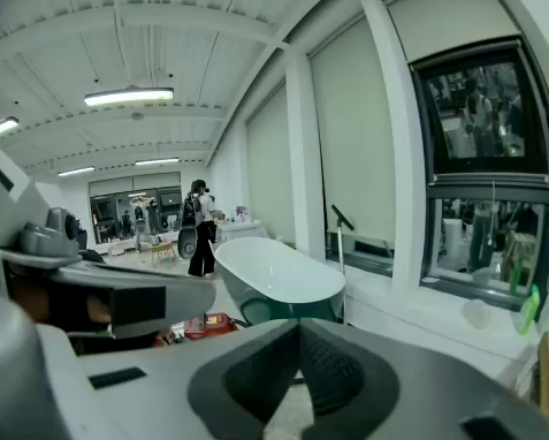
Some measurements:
Check whether the distance from the camera to the bathtub at x=277, y=270 exceeds 7 ft.
A: Yes
B: No
Answer:
B
How far into the scene is the point at x=281, y=159, counting from the camera?
A: 9.6 ft
B: 4.8 ft
C: 6.8 ft
Answer:
C
So how far away from us is the point at x=277, y=156 in this picture?
A: 4.4 ft
B: 7.0 ft
C: 11.3 ft
Answer:
B
Does the point at x=249, y=143 appear closer to the camera than the point at x=364, y=181 in this picture?
A: No
B: Yes
Answer:
A
Which one is farther, camera-wise: the point at x=245, y=304 or the point at x=241, y=233?
A: the point at x=241, y=233
B: the point at x=245, y=304
Answer:
A
Work out how far the point at x=334, y=139 is from the camera's viewpoint.
A: 4.5 ft
B: 7.1 ft
Answer:
A
Give an estimate of the distance between the point at x=364, y=181 and the bathtub at x=277, y=270.
A: 3.7 ft
B: 1.8 ft
C: 7.7 ft
D: 15.9 ft
Answer:
A
Please compute the straight-line distance between the point at x=277, y=156 and the point at x=241, y=233.
A: 32.3 ft
B: 3.6 ft
C: 15.6 ft
D: 7.5 ft
Answer:
B
